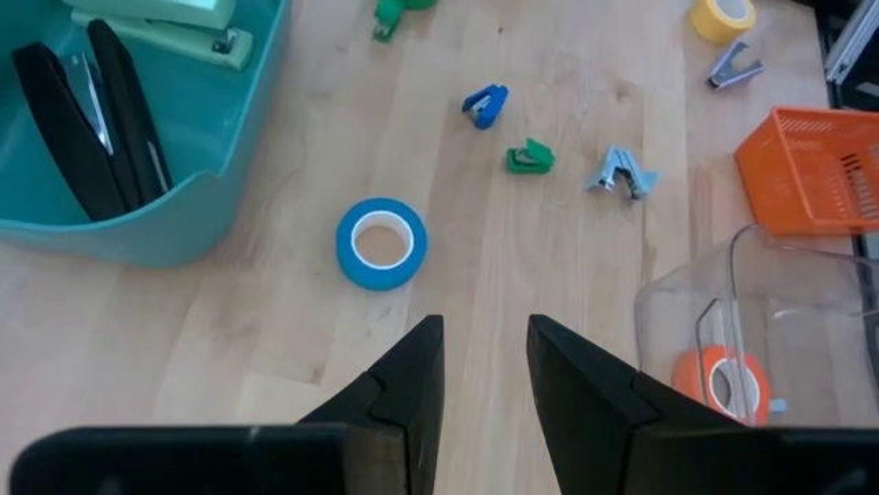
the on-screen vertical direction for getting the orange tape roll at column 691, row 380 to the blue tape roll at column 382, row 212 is up
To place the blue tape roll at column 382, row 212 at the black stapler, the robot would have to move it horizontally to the left in the image.
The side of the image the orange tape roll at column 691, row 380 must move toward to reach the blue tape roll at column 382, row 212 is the left.
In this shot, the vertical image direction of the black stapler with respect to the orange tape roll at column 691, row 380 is up.
